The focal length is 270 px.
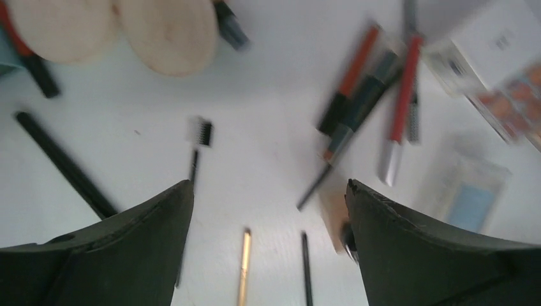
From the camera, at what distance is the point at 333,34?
0.24 m

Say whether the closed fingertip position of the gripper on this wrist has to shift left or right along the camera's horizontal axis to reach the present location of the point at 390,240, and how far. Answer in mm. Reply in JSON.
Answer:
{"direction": "right", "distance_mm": 42}

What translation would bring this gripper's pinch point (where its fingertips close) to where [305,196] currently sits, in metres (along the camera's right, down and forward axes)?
(0.035, 0.023, 0.119)

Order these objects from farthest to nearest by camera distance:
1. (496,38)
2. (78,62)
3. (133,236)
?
1. (78,62)
2. (496,38)
3. (133,236)

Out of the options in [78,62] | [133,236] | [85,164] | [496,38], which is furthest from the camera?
[85,164]

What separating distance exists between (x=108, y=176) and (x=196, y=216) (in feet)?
0.31

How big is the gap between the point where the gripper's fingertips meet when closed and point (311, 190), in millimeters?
125

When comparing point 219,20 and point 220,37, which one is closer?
point 219,20

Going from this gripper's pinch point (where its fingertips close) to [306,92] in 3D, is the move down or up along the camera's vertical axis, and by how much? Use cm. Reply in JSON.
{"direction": "up", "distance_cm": 7.5}

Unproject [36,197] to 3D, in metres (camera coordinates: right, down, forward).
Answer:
(-0.238, 0.044, 0.274)

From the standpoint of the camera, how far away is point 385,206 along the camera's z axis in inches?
4.03

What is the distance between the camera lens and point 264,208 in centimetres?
27.1

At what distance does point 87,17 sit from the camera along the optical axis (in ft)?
0.77

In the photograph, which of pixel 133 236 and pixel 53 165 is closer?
pixel 133 236

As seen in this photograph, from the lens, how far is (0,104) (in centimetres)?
26.0

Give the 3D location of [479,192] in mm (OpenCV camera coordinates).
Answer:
(173, 32, 226)

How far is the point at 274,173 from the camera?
0.27 m

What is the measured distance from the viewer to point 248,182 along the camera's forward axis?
268mm

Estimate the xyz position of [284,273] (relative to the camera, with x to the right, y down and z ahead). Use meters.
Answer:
(0.013, 0.123, 0.282)

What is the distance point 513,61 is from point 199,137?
0.854ft

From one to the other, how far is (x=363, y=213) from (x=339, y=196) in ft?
0.49

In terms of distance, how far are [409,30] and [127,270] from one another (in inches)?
10.70

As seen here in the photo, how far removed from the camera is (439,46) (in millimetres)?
215

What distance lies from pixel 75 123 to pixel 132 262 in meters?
0.24

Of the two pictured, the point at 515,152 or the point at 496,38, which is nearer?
the point at 496,38

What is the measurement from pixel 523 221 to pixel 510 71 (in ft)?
0.53

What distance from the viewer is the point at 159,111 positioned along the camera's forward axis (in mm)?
259
